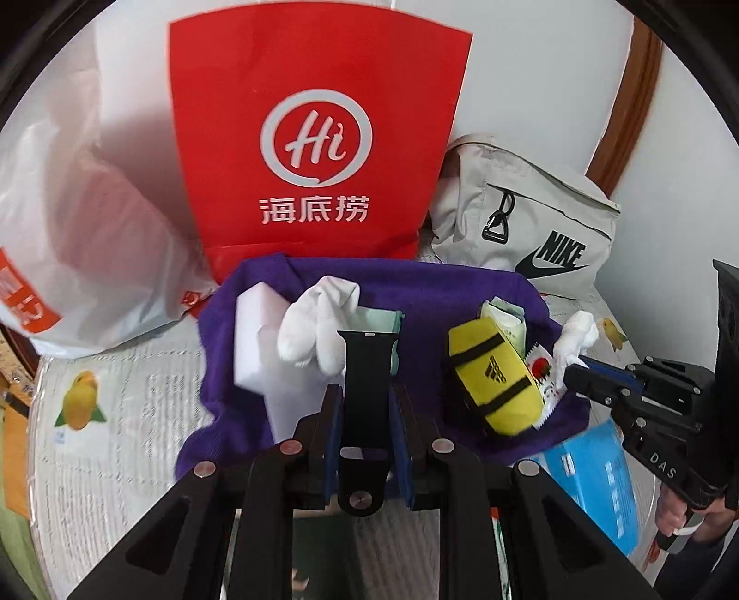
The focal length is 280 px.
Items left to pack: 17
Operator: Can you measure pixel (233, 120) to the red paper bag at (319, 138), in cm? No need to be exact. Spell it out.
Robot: Seven centimetres.
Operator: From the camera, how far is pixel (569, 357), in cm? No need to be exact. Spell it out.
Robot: Fifteen centimetres.
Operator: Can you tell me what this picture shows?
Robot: Black gripper jaws reach over a table where a purple cloth holds several small items, with bags standing behind it and another gripper at the right.
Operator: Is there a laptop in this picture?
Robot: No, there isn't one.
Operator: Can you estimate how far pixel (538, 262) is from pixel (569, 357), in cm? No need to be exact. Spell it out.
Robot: Twenty-one centimetres.
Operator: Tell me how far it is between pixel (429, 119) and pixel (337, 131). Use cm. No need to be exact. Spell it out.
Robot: Eight centimetres.
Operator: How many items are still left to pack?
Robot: 17 items
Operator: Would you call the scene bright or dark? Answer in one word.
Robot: Bright
